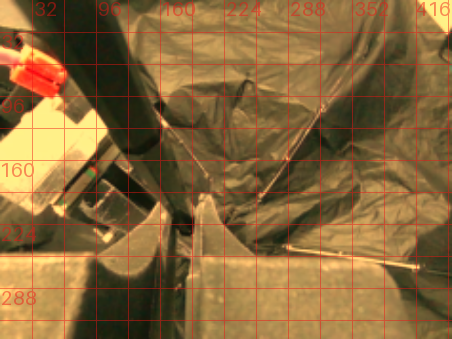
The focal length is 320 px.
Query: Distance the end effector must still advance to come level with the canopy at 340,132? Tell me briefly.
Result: 18.8 centimetres along the approach axis.
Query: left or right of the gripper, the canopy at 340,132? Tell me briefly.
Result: Hmm, right.
